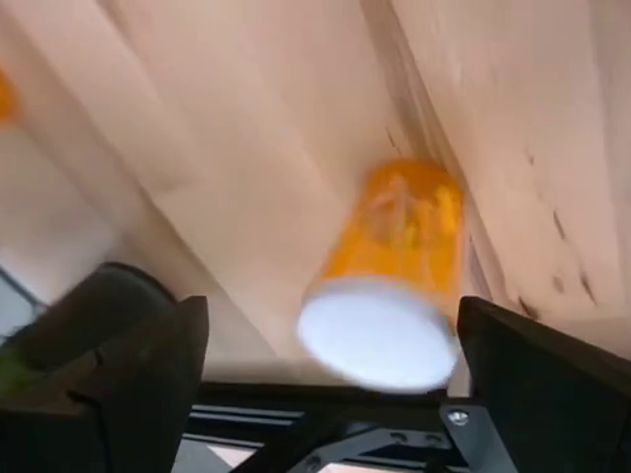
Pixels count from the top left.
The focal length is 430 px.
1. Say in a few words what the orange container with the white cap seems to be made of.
translucent plastic
2. If I'm looking through this camera, how far away is the spot at x=590, y=214, in millimeters? Answer in JSON.
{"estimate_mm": 144}
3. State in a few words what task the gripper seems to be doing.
reaching to grasp a pill bottle
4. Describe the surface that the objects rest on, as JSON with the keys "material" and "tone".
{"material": "wood", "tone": "light"}
